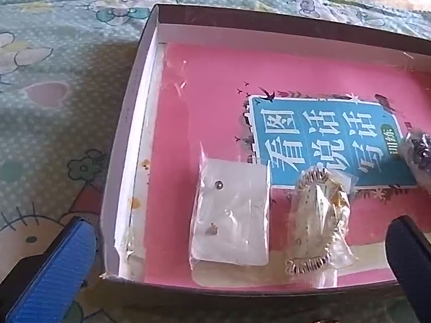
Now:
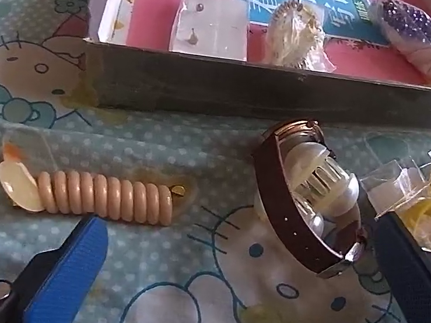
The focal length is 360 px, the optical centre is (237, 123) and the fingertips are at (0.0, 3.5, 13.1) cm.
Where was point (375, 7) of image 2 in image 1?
[406, 147]
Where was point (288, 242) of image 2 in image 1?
out of view
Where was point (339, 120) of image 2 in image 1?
[359, 294]
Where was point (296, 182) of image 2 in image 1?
out of view
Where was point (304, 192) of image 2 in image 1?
out of view
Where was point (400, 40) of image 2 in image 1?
[430, 182]
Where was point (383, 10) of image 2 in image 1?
[414, 152]
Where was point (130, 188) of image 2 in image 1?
out of view
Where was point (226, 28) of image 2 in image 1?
[247, 210]
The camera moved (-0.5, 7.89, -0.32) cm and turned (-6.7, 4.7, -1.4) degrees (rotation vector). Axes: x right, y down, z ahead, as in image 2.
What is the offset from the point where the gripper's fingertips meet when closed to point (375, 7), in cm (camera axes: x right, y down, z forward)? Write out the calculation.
Same point in image 1: (406, 147)
Lens distortion: too large to triangulate
Depth: about 24.4 cm
Right of the camera: about 10.3 cm
Down from the camera: about -8.6 cm
Offset = (right, down, depth) - fingertips = (10.3, -8.6, 24.4) - (0.0, 3.5, 13.1) = (10.3, -12.1, 11.3) cm
Is that point where the fingertips would close? no
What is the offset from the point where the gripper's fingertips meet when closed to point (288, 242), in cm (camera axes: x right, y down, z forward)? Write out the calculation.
Same point in image 1: out of view, so can't triangulate
Depth: about 13.2 cm
Right of the camera: about 2.0 cm
Down from the camera: about 4.6 cm
Offset = (right, down, depth) - fingertips = (2.0, 4.6, 13.2) - (0.0, 3.5, 13.1) = (2.0, 1.1, 0.1) cm
Is that point where the fingertips would close? maybe
